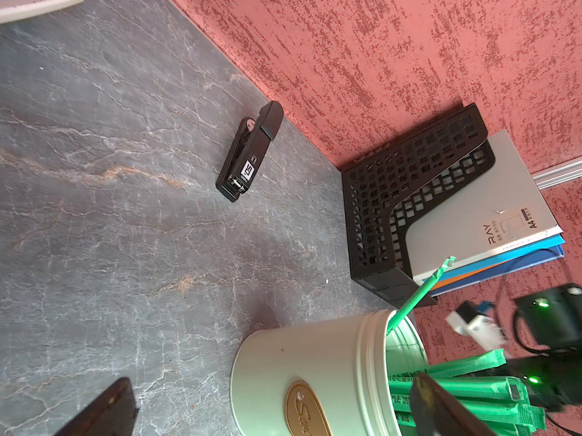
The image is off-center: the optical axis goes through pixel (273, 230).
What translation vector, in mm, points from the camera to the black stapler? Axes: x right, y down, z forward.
-19, -120, 357
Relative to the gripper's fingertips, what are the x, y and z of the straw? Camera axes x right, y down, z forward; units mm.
124, -16, 119
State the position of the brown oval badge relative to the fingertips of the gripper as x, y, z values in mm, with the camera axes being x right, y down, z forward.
27, 87, 119
